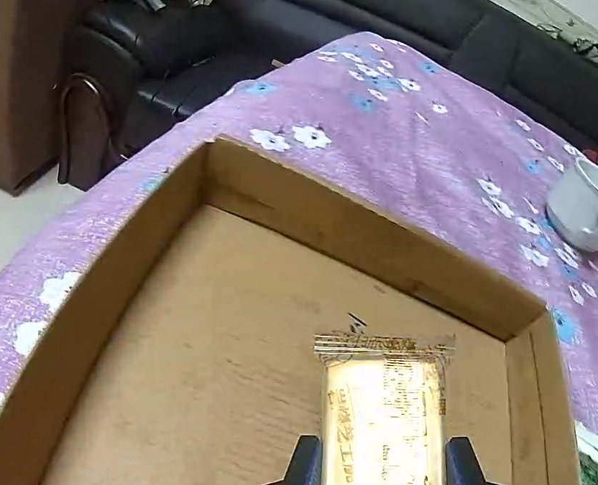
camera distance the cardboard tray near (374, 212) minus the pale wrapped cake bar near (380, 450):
4.1 inches
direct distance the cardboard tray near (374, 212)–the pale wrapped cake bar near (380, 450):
5.0 inches
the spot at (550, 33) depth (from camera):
51.1 inches
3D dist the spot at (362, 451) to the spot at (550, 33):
66.9 inches
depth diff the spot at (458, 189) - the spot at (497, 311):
4.6 inches
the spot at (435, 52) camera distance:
49.9 inches
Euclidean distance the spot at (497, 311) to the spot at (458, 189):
5.6 inches
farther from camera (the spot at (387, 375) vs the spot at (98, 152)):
the spot at (98, 152)
